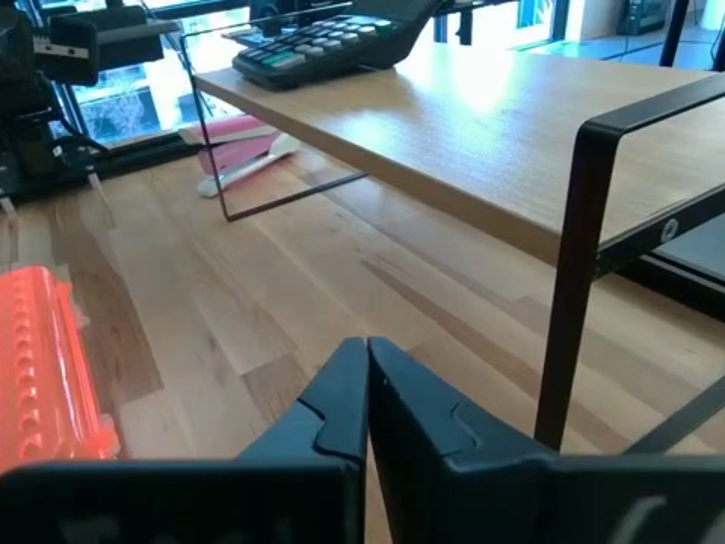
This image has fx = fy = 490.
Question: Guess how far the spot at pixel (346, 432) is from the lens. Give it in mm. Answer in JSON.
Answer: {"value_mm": 64}

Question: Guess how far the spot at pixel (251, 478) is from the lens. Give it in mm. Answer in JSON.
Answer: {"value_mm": 34}

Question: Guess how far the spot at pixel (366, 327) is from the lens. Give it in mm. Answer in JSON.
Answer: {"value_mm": 349}

